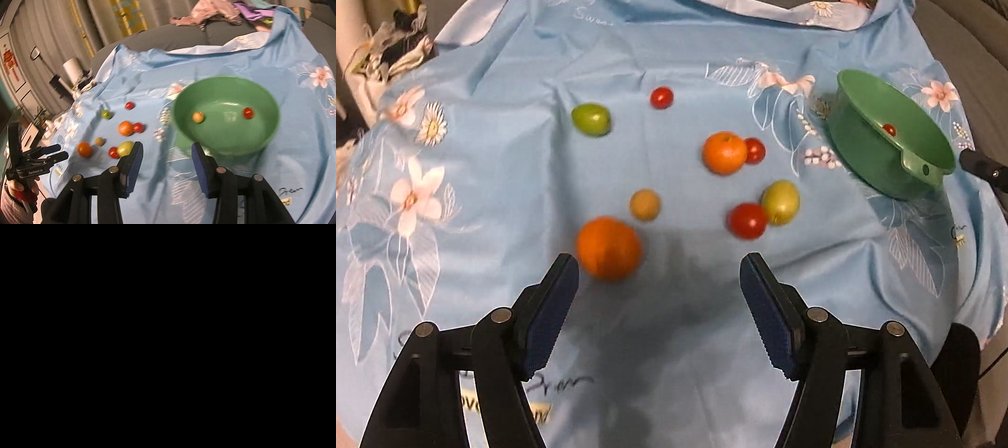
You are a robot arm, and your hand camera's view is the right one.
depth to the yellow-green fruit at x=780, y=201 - 0.224 m.
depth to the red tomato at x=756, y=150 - 0.278 m.
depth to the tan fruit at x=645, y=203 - 0.225 m.
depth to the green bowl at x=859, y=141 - 0.263 m.
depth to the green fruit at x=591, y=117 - 0.279 m.
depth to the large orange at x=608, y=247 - 0.177 m.
